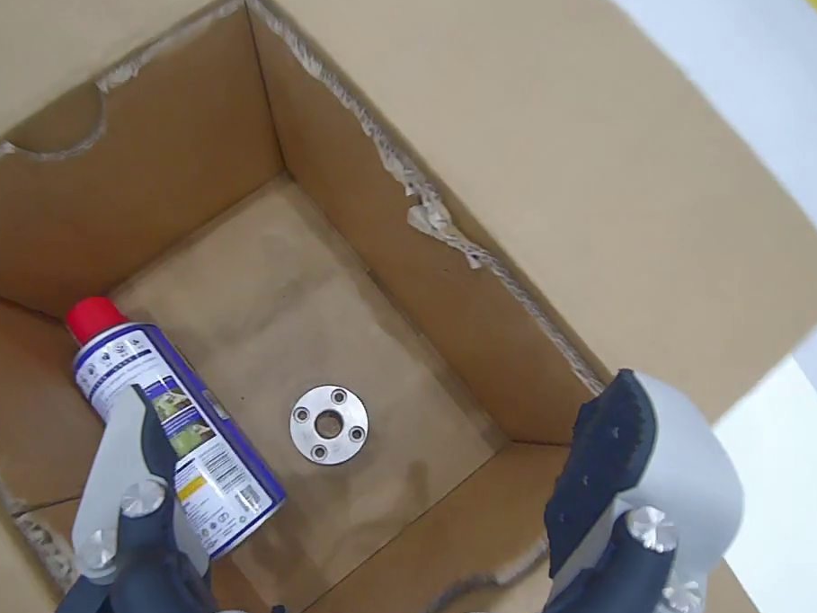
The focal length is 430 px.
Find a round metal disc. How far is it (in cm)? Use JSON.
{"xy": [327, 420], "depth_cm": 31.2}
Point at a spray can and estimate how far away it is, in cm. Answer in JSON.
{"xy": [227, 492], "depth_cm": 25.6}
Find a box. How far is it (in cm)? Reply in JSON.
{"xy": [411, 169], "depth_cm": 20.0}
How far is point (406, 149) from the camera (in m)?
0.197
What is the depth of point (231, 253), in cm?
34.2
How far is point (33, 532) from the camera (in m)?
0.169
